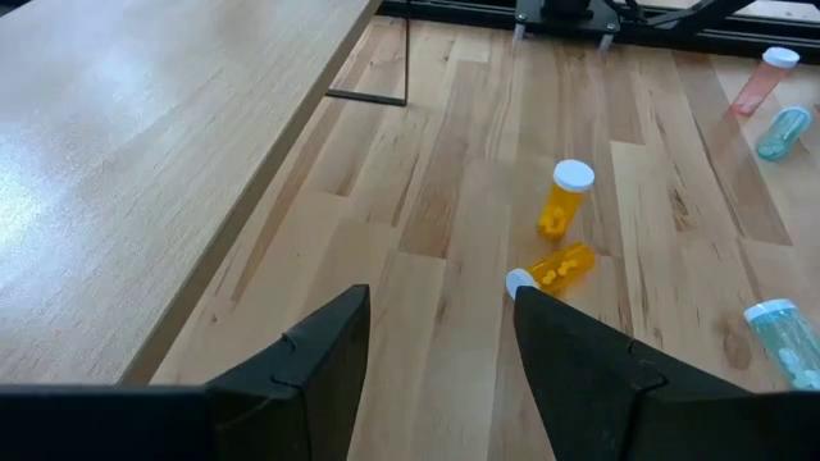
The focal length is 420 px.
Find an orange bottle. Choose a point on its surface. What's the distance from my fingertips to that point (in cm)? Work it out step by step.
Where the fingertips would meet: pixel (451, 306), depth ~ 11.0 cm
Orange bottle: pixel (573, 174), depth ~ 28.7 cm
Forward = object depth - fingertip depth = 28.7 - 11.0 = 17.7 cm
Right of the fingertips ~ 10.1 cm
Down from the fingertips ~ -6.0 cm
Total distance = sqrt(forward**2 + right**2 + down**2) = sqrt(17.7**2 + 10.1**2 + (-6.0)**2) = 21.2 cm
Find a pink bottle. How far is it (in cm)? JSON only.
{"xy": [782, 58], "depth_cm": 39.2}
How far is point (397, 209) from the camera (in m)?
0.35
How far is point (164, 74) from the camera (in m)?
0.20
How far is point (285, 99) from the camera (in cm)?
19.1
